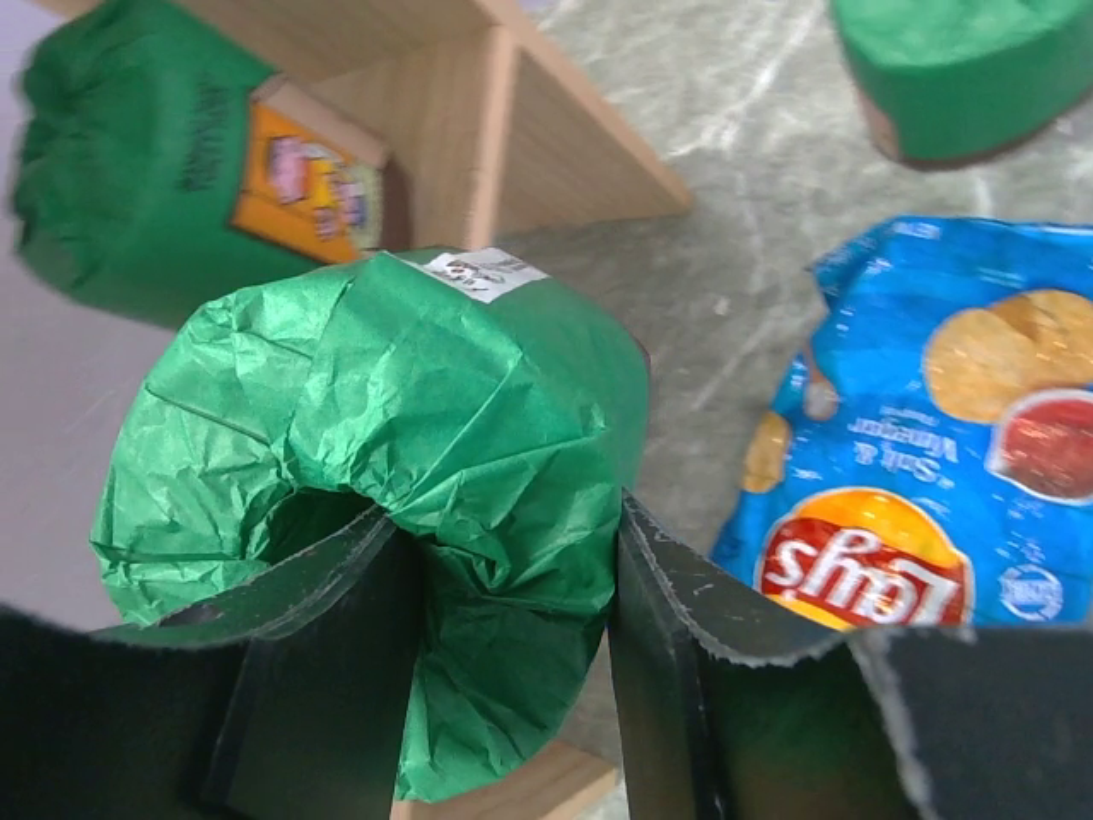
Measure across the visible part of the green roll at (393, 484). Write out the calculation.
Real span ≈ 9.8 cm
Edge pixels: (173, 341), (604, 622)
Span in the image = √((604 − 173)² + (622 − 341)²) = 515 px
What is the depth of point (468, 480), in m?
0.11
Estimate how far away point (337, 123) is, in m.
0.27
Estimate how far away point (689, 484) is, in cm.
43.2
